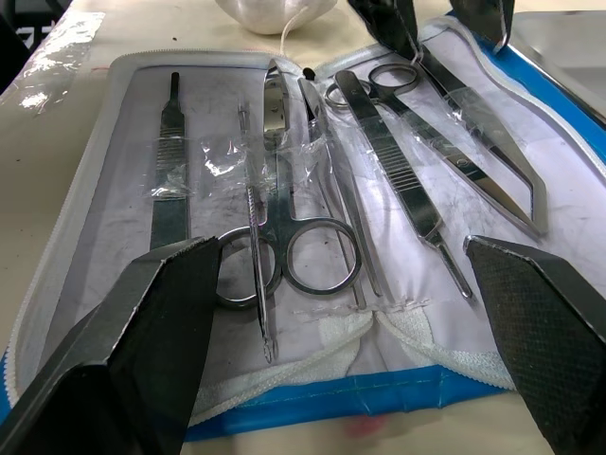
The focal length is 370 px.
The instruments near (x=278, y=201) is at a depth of 11.8 centimetres.
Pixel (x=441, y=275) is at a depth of 10.1 centimetres.
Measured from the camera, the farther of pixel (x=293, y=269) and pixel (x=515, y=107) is pixel (x=515, y=107).
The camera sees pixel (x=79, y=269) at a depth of 9.8 centimetres.
